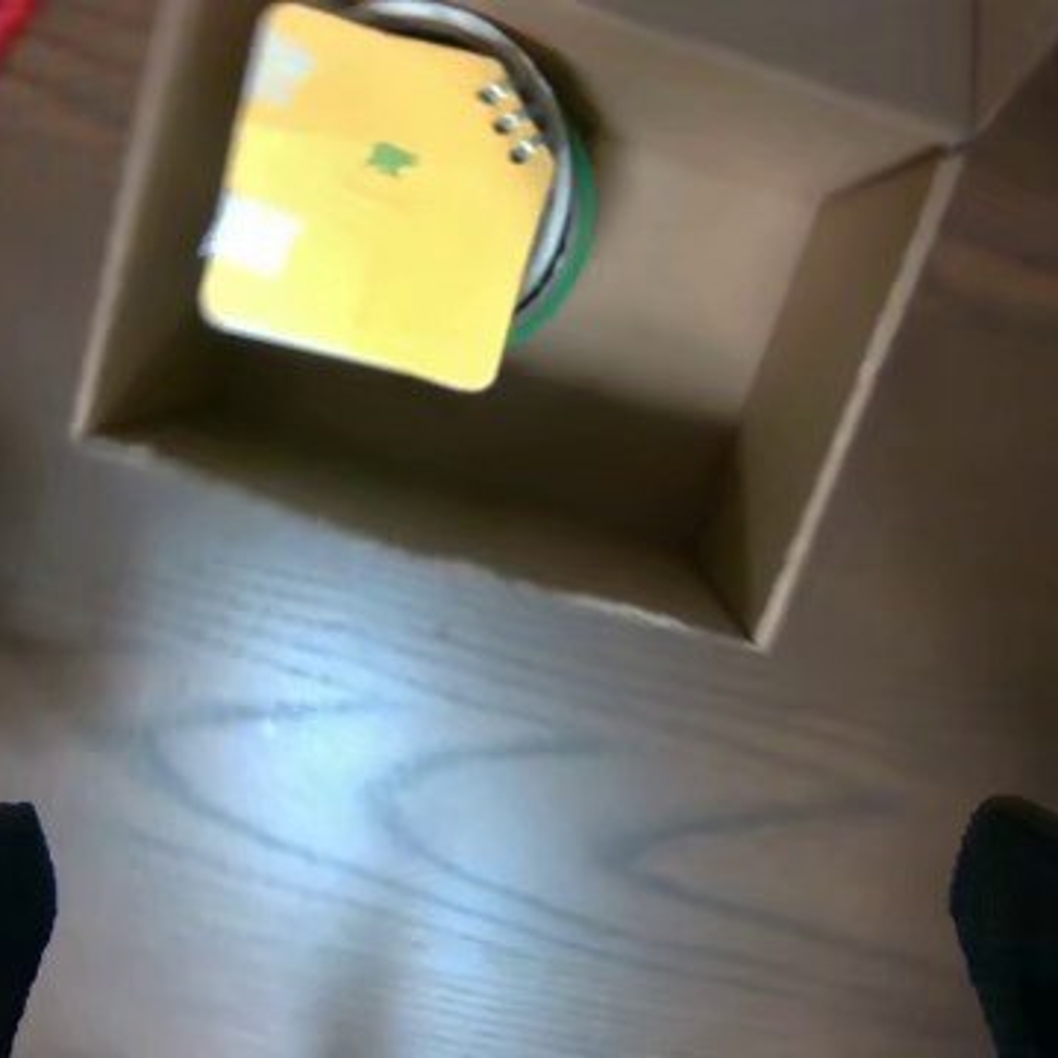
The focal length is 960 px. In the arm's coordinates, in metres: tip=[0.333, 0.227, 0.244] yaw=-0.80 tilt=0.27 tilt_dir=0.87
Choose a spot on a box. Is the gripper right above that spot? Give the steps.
Box: pixel (618, 483)
Going straight down, the gripper lands at: (519, 536)
Error right in the picture ≈ 0.035 m
Error up in the picture ≈ 0.008 m
Picture right, in the arm's axes = (cos(yaw), sin(yaw)) = (cos(-0.80), sin(-0.80)) = (0.697, -0.717)
Picture up, in the arm's axes = (-sin(yaw), cos(yaw)) = (0.717, 0.697)
Move = error right × picture right + error up × picture up = 0.035 × (0.697, -0.717) + 0.008 × (0.717, 0.697) = (0.030, -0.020) m
Goal = tip + move = (0.333, 0.227) + (0.030, -0.020) = (0.363, 0.207) m
Length of the move = √(0.030² + (-0.020)²) = 0.036 m
Lined up (within 0.02 m)? 0.036 ≥ 0.02, so no
